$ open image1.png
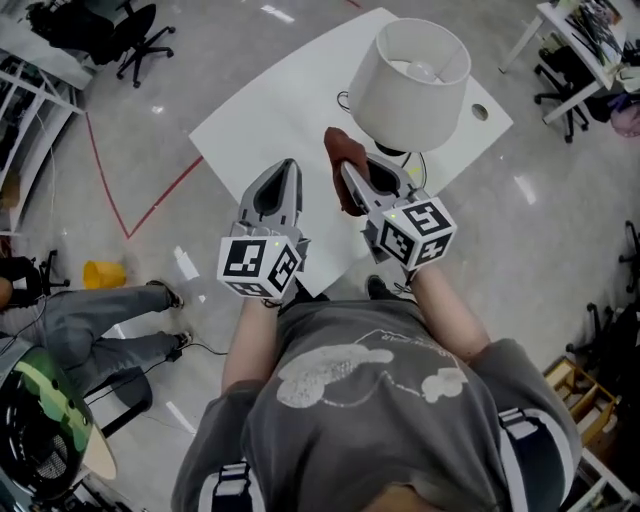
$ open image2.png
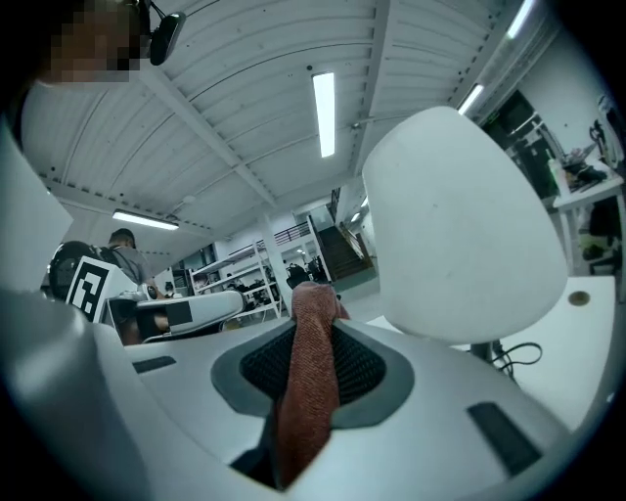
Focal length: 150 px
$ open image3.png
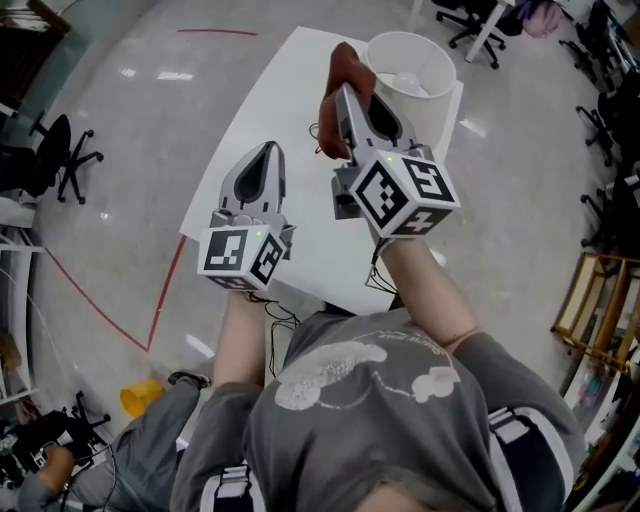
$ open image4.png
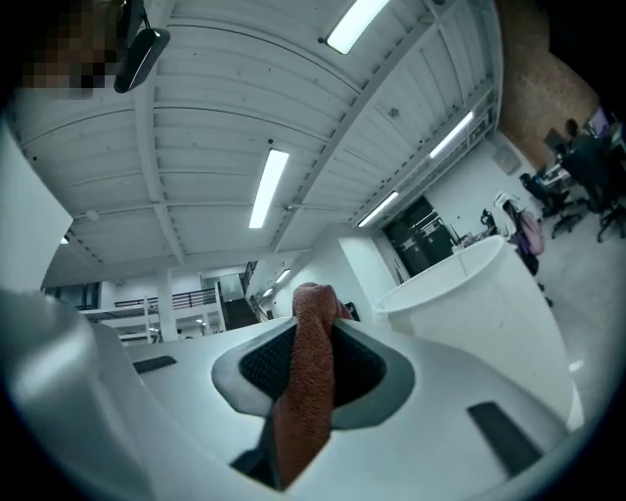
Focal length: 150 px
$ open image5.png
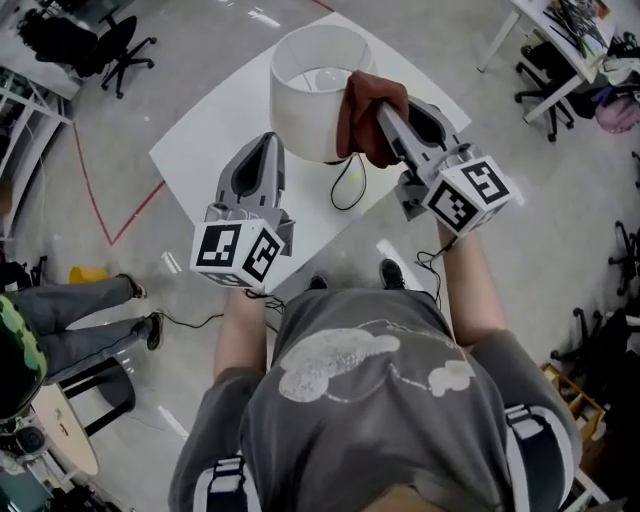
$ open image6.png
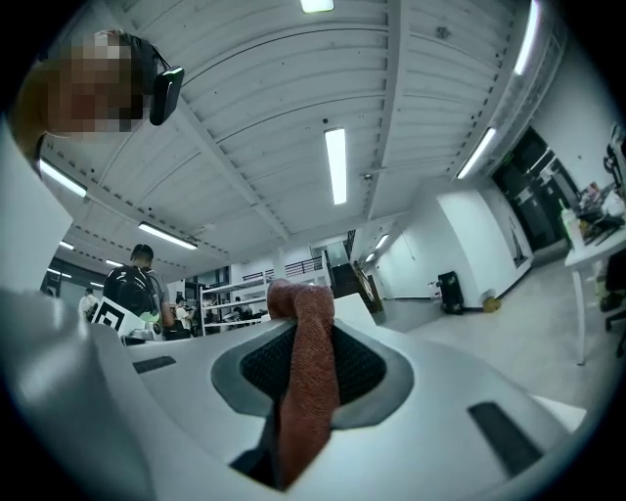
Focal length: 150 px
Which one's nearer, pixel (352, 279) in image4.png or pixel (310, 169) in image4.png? pixel (310, 169) in image4.png
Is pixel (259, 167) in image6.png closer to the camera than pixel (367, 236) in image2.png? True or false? true
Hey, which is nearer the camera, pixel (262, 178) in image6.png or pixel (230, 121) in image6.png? pixel (230, 121) in image6.png
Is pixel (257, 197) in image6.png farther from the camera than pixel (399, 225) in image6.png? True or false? false
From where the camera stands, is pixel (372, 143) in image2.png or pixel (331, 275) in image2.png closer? pixel (372, 143) in image2.png
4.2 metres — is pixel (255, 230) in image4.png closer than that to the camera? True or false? true
